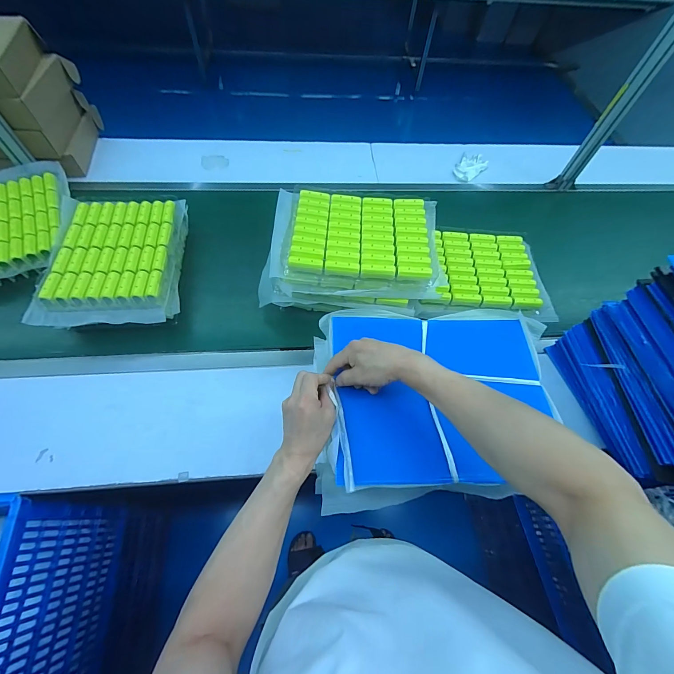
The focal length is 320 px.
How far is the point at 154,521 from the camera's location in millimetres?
1110

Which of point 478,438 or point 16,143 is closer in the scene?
point 478,438

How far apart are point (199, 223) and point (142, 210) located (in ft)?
0.500

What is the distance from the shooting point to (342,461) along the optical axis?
0.437m

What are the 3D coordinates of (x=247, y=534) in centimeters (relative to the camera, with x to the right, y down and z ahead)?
(-10.8, 23.9, 39.0)

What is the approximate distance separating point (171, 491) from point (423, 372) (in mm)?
1181

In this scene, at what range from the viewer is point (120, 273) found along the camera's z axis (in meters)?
0.772

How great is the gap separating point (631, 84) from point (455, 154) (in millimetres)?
521

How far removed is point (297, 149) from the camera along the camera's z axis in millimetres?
1231

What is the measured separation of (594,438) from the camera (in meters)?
0.752

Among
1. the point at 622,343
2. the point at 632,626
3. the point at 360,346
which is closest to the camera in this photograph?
the point at 632,626

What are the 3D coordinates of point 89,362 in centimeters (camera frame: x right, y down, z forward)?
(-58.3, 6.1, 76.0)

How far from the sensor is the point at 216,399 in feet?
2.529

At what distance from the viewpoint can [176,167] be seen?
46.51 inches

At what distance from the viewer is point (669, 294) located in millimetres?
574

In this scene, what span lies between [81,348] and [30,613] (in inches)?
21.78

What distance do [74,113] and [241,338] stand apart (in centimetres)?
98.5

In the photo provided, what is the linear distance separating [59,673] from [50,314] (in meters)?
0.770

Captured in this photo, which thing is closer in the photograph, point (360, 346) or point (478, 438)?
point (478, 438)

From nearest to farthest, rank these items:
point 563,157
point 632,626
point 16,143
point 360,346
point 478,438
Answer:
point 632,626 < point 478,438 < point 360,346 < point 16,143 < point 563,157

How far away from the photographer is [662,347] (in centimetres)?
59.1

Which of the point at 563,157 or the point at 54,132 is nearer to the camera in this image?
the point at 54,132

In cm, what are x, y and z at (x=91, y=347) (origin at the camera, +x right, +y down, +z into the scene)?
(-63.9, 2.7, 84.0)
